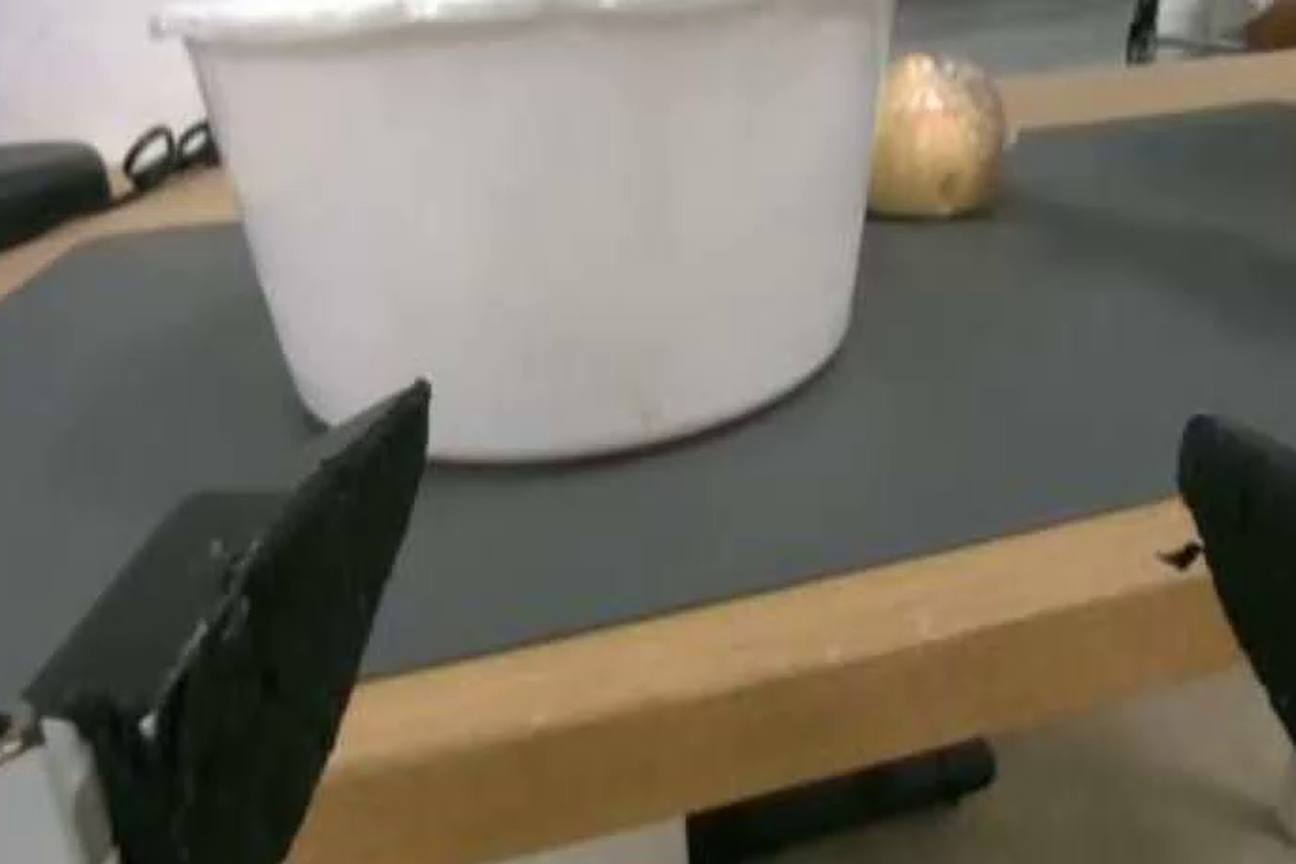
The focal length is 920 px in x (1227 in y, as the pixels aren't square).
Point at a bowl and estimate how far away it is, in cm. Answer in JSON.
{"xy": [554, 206], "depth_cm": 21.3}
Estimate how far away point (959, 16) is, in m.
3.140
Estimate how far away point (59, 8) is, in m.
0.687
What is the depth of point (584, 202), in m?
0.214
